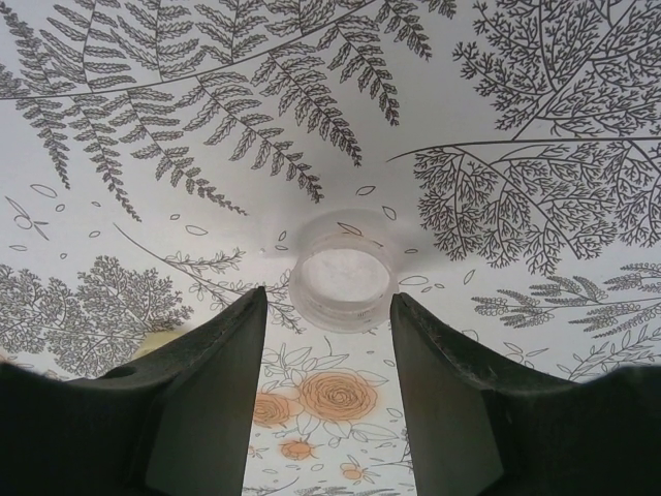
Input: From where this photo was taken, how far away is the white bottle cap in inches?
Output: roughly 6.4 inches
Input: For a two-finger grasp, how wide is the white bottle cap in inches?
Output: roughly 1.7 inches
